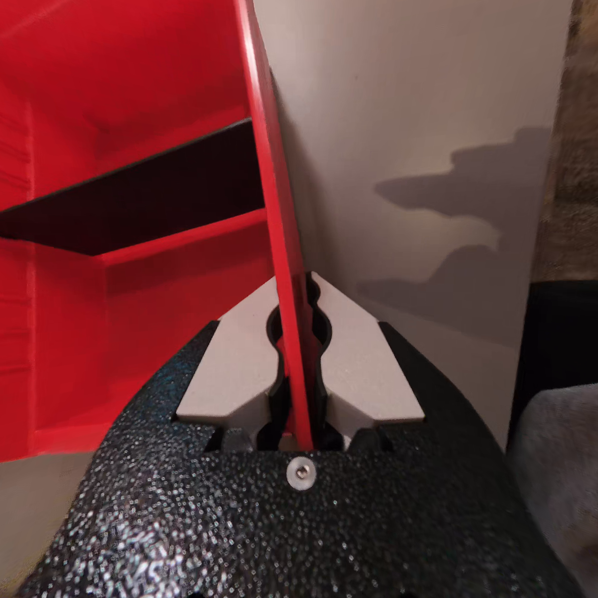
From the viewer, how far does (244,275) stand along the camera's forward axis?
19.8cm

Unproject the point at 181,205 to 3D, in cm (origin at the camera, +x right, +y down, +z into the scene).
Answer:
(-8.1, -6.4, 17.2)

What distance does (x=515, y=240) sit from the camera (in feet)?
0.51

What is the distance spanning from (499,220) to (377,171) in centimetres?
8.5

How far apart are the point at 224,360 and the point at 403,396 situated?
54mm

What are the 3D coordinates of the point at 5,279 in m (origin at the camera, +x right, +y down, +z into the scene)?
(-0.197, -0.013, 0.168)

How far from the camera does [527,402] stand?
0.21 metres

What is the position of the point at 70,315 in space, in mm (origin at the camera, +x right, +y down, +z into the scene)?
(-182, 13, 200)

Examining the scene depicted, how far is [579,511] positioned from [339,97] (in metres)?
0.32

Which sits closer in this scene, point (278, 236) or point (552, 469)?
point (278, 236)

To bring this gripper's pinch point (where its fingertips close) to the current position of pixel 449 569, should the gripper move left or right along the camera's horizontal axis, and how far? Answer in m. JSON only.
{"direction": "right", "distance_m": 0.023}

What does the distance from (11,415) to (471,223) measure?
0.32m

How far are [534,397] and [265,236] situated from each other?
0.844 feet

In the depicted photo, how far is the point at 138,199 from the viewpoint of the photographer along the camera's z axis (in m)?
0.16

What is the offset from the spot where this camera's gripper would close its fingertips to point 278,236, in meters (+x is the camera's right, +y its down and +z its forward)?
(-0.008, -0.008, -0.060)

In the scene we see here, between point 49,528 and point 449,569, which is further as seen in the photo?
point 49,528

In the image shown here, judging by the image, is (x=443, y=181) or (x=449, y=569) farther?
(x=443, y=181)

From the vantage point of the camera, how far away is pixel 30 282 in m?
0.18

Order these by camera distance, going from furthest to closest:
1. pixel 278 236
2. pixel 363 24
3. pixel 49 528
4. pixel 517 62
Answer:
pixel 49 528, pixel 363 24, pixel 517 62, pixel 278 236

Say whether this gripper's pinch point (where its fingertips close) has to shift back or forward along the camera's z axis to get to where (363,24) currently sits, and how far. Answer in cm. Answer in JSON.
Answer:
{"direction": "forward", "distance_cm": 4.4}

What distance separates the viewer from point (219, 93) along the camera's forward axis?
0.22 metres

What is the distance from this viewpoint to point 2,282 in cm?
16.6

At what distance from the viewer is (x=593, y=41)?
0.73 metres

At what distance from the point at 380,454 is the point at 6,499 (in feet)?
1.22

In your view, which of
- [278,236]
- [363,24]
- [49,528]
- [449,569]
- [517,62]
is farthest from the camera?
[49,528]

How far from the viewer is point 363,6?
198 millimetres

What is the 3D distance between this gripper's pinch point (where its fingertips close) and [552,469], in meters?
0.22
